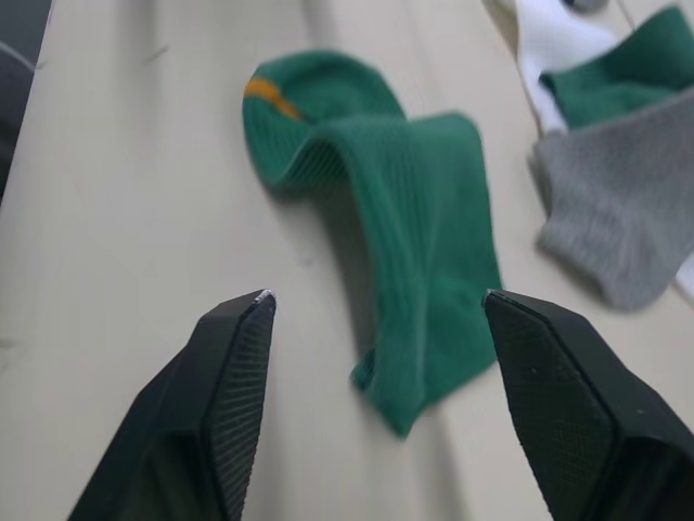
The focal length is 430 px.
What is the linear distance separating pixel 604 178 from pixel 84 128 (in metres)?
0.23

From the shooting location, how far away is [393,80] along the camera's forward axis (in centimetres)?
21.9

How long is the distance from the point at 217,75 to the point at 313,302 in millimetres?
111

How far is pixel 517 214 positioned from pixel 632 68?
0.399 feet

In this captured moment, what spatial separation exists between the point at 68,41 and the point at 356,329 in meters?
0.17

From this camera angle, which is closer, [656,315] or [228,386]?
[228,386]

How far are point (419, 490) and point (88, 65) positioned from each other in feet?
0.67

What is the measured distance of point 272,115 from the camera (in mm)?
177

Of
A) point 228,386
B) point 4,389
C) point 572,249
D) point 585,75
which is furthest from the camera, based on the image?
point 585,75

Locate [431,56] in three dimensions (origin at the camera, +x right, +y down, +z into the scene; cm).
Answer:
(4.7, -11.4, 23.9)

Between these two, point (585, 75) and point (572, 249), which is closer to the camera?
point (572, 249)

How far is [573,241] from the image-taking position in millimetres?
201

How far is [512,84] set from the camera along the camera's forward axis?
255 mm

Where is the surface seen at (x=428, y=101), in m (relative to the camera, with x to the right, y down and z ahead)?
(0.042, -0.082, 0.221)

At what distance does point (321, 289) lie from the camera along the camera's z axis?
15.8 centimetres

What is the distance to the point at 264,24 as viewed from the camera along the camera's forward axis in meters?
0.21

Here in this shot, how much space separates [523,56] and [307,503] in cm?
26.9

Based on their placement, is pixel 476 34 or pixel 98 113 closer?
pixel 98 113

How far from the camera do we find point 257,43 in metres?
0.20

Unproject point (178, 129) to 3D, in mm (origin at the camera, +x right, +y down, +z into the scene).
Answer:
(-68, -51, 169)

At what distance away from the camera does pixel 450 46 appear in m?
0.25

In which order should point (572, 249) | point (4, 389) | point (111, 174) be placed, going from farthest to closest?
point (572, 249) > point (111, 174) > point (4, 389)

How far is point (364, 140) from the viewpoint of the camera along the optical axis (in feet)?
0.44
